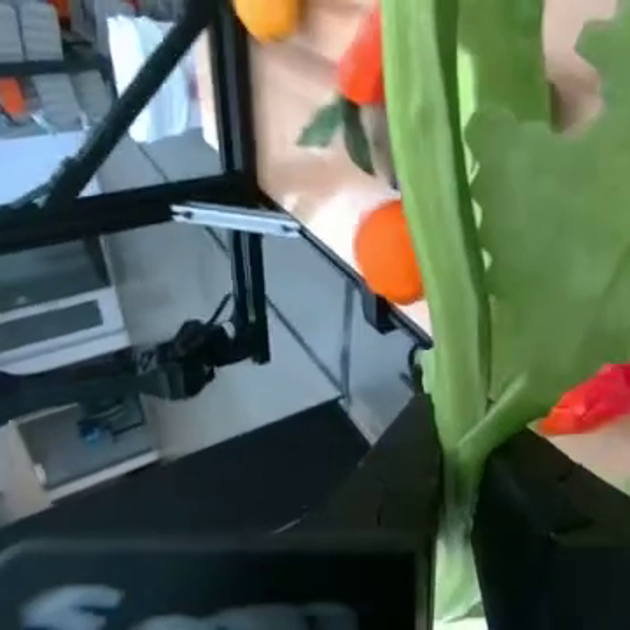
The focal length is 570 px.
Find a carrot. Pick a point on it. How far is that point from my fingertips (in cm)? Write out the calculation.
Where the fingertips would meet: pixel (444, 414), depth: about 10.9 cm
Carrot: pixel (384, 247), depth: about 38.5 cm
Forward = object depth - fingertip depth = 38.5 - 10.9 = 27.6 cm
Right of the fingertips: about -1.4 cm
Down from the fingertips: about -6.7 cm
Straight-line distance = sqrt(forward^2 + right^2 + down^2) = sqrt(27.6^2 + (-1.4)^2 + (-6.7)^2) = 28.4 cm
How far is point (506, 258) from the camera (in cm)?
7.7
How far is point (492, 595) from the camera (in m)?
0.079
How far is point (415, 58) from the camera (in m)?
0.070
